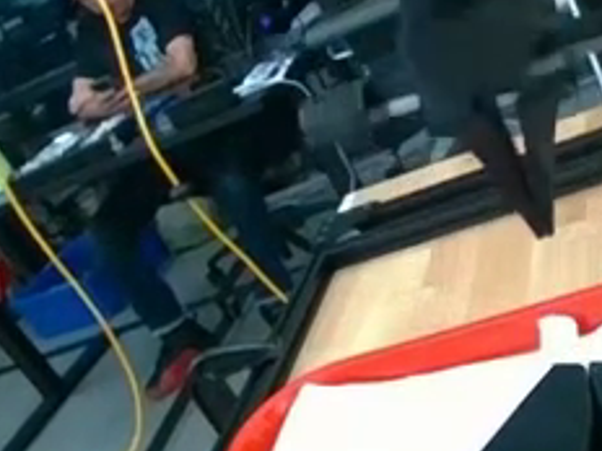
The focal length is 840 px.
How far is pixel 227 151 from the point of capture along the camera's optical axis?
2.319m

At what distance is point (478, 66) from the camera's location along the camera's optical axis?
0.374m

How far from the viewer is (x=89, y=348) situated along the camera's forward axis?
3116 mm

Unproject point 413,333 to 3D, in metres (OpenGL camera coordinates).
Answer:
(0.083, -0.078, -0.606)

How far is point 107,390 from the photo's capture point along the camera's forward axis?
2849 millimetres

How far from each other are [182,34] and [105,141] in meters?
0.411

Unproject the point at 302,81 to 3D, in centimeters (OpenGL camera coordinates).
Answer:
(1.2, 33.1, -199.3)

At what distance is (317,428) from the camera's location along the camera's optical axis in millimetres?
527

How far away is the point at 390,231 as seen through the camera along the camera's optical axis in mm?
752

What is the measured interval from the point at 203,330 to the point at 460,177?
2061mm

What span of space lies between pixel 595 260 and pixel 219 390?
11.84 inches

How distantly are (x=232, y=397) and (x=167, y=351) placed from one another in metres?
2.140

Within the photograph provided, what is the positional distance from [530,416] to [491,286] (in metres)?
0.542

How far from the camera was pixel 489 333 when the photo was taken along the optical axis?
0.527 metres

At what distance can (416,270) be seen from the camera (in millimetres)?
693

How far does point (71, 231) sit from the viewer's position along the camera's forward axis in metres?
2.757

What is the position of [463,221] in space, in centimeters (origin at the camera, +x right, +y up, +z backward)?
(14.1, 0.4, -71.6)

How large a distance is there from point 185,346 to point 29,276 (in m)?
0.918
